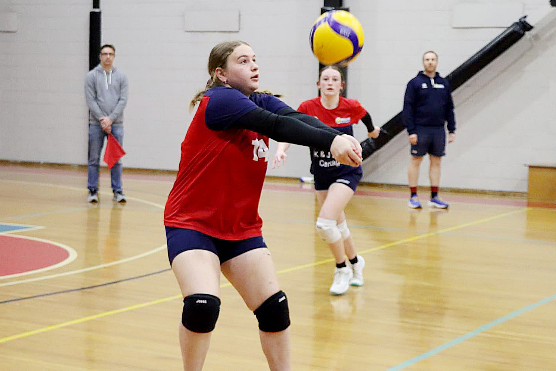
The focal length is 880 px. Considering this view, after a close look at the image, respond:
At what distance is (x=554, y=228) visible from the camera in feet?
32.5

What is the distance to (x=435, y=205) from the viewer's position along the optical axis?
1154 cm

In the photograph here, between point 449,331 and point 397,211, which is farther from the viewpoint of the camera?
point 397,211

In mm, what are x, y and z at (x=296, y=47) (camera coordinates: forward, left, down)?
(14236, -299, -2228)

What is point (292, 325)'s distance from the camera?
547 cm

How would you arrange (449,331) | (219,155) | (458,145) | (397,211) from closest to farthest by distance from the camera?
(219,155), (449,331), (397,211), (458,145)

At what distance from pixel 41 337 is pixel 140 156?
424 inches

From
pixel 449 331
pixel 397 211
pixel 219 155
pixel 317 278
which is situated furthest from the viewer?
pixel 397 211

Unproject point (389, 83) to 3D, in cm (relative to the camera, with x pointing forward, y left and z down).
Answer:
(1380, -174, -159)

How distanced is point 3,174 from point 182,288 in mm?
11727

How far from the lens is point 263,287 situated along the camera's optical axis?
3557mm

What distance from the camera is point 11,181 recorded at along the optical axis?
13344mm

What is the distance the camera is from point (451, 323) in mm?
5599

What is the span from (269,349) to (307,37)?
11.1 meters

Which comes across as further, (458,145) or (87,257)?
(458,145)

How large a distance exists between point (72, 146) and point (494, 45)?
7.71m

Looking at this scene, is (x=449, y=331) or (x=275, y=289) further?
(x=449, y=331)

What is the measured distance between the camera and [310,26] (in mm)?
13970

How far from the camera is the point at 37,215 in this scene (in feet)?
32.2

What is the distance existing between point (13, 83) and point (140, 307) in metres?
11.8

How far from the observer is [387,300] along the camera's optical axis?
6226 mm

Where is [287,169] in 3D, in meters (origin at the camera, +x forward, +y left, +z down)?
(14.67, -0.16, -0.27)

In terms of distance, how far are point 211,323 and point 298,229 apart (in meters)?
5.95
